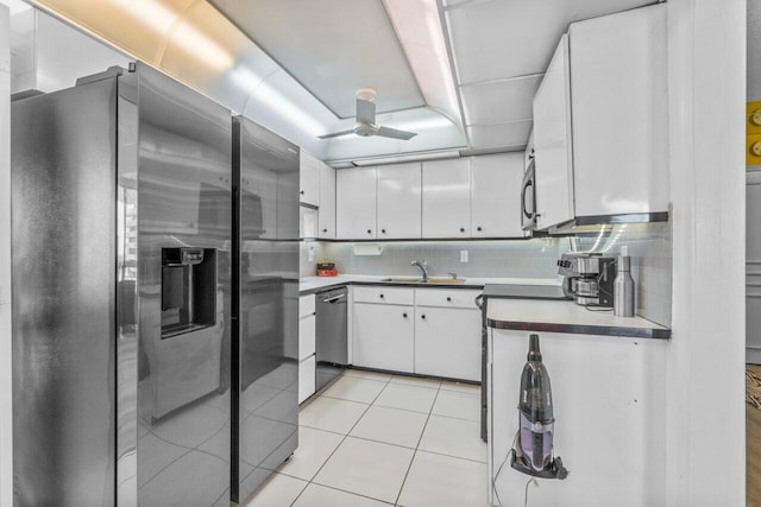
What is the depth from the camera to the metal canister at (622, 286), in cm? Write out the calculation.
Edges: (624, 255), (624, 317)
Physical size across the line of sight ≈ 28.1 cm
Apparent size = 317 - 255 = 62 px
Focal length ≈ 330 px
Distance = focal length · physical size / apparent size = 330 · 28.1 / 62 = 149.6 cm
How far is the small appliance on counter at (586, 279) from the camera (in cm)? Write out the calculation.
Edges: (557, 272), (616, 272)
Physical size across the line of sight ≈ 30.7 cm
Apparent size = 616 - 557 = 59 px
Distance = focal length · physical size / apparent size = 330 · 30.7 / 59 = 171.7 cm
